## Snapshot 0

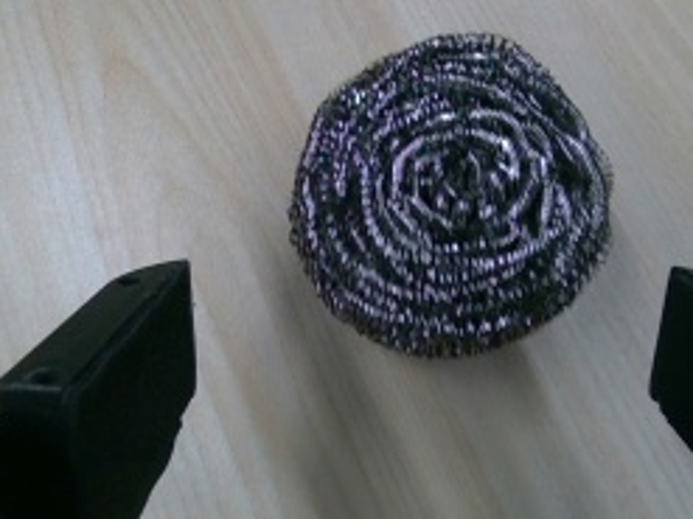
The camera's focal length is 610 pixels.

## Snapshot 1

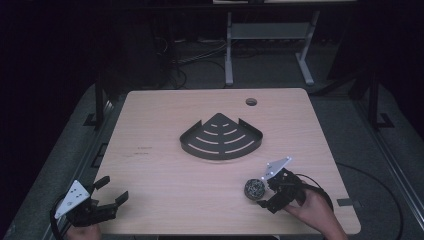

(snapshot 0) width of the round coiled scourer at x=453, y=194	2.3 inches
